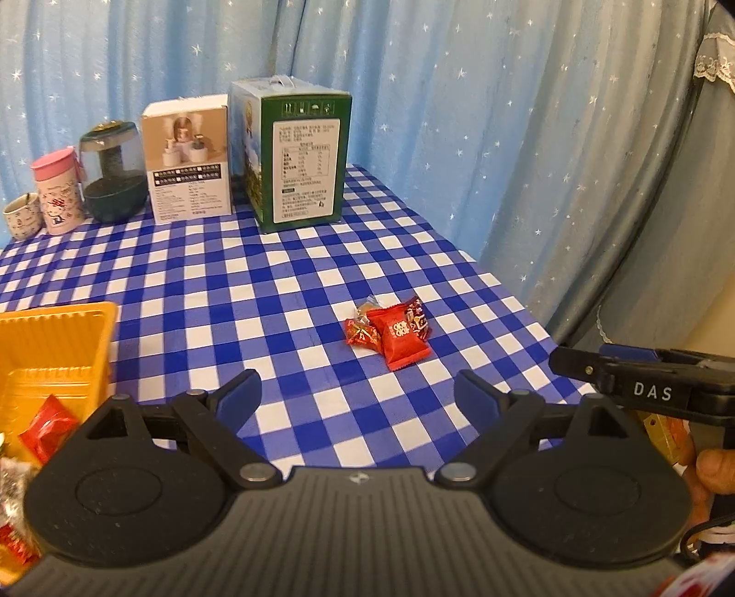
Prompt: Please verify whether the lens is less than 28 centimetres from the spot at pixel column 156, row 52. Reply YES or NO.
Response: NO

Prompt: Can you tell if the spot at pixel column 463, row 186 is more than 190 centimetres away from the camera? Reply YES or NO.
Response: NO

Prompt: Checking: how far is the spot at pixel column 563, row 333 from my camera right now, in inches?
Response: Approximately 49.7 inches

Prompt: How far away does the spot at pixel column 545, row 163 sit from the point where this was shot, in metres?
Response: Approximately 0.832 metres

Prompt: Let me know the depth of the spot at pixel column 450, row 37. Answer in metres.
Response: Approximately 0.612 metres

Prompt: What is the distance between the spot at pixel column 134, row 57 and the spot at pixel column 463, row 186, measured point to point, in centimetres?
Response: Approximately 91.1 centimetres

